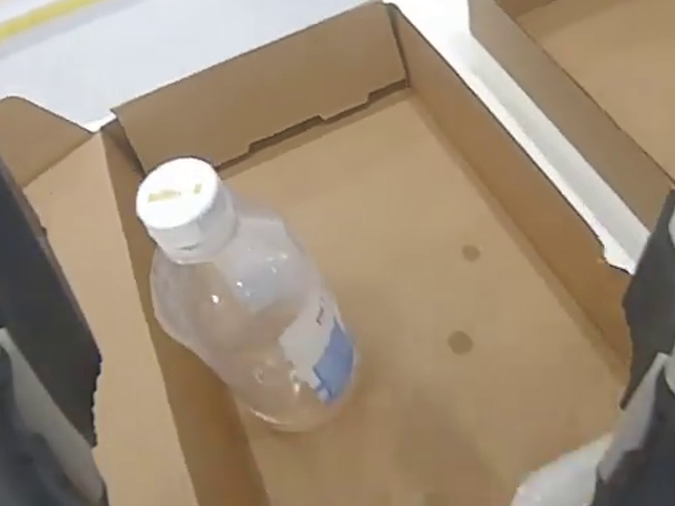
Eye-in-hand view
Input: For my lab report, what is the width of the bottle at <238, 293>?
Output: I'd estimate 5.8 centimetres.
